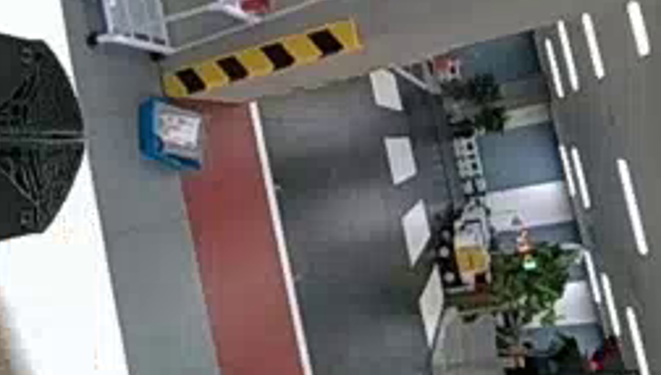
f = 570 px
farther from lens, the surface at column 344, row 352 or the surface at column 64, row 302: The surface at column 344, row 352
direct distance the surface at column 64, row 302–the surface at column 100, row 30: 1.60 meters
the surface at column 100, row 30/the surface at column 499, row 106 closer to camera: The surface at column 100, row 30
